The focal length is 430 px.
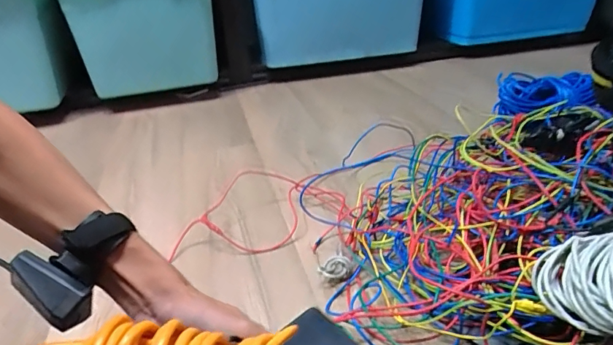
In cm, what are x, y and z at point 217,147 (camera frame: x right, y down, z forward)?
(-22.4, -6.4, 108.7)

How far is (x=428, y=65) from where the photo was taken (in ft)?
5.03

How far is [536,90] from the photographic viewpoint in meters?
0.97

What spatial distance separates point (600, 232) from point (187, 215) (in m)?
0.70

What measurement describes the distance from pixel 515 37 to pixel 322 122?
864 millimetres

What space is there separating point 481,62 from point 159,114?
1.14 m

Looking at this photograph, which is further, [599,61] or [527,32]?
[527,32]

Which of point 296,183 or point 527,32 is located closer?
point 296,183

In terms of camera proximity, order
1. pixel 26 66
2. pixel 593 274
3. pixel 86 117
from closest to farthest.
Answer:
pixel 593 274 < pixel 26 66 < pixel 86 117

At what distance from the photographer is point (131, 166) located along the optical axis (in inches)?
41.00

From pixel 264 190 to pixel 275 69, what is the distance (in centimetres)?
75.7

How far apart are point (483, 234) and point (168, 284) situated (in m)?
0.40

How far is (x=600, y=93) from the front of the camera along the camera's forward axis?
34.97 inches

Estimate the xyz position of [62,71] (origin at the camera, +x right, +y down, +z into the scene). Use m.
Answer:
(-0.692, -0.286, 1.217)

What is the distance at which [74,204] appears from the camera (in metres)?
0.36

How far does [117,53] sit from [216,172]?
49.3cm

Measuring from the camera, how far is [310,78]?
4.917ft

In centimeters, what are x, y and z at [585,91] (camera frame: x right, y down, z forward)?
(61.7, -17.8, 94.9)

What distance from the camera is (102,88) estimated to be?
1253mm

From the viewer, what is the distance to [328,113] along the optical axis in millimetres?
1244

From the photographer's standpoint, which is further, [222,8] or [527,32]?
[527,32]

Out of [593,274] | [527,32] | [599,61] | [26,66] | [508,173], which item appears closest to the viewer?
[593,274]

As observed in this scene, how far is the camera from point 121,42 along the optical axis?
1168 millimetres
